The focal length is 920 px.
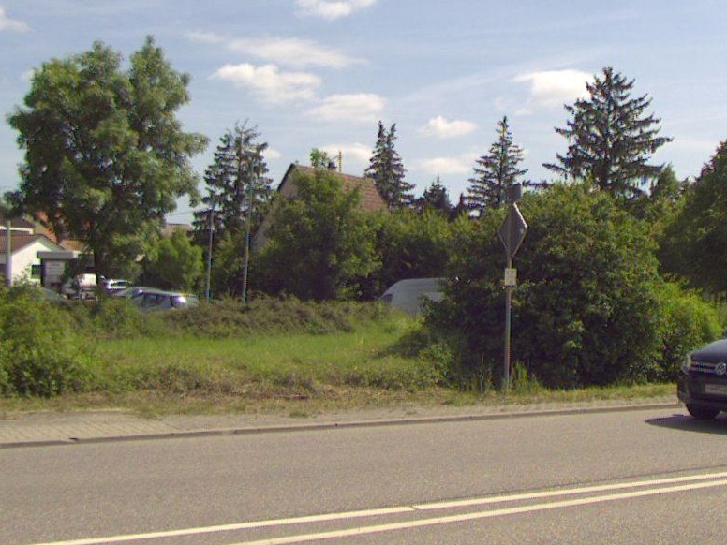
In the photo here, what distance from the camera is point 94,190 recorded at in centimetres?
2407

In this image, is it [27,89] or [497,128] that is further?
[497,128]

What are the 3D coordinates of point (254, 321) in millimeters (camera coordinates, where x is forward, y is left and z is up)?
(27877, 3297, -1432)

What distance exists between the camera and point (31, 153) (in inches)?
1028

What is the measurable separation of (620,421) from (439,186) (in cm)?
6124

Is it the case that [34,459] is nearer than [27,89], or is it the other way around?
[34,459]

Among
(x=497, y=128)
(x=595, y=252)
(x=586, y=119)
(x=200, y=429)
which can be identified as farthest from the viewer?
(x=497, y=128)

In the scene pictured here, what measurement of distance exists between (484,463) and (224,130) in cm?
6570

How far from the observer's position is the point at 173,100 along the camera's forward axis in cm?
2733

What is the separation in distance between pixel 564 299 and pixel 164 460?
13.3 meters

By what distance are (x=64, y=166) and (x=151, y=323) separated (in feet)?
15.3

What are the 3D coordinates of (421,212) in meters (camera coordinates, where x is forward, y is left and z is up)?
(61.46, -3.82, 3.84)

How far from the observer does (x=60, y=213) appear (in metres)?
27.2

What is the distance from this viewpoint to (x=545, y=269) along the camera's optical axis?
67.9 feet

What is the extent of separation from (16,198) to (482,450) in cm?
2059

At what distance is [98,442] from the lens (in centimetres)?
890

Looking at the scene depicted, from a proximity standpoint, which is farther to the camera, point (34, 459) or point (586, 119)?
point (586, 119)

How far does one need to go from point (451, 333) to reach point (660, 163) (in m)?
44.2

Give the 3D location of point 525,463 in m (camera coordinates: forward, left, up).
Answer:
(8.21, -1.44, -1.64)

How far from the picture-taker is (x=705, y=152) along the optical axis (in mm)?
40443

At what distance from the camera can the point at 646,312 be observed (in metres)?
20.4

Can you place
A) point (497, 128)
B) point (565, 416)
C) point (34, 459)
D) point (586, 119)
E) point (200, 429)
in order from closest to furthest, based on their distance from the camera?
point (34, 459) → point (200, 429) → point (565, 416) → point (586, 119) → point (497, 128)

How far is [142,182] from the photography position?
2538 centimetres
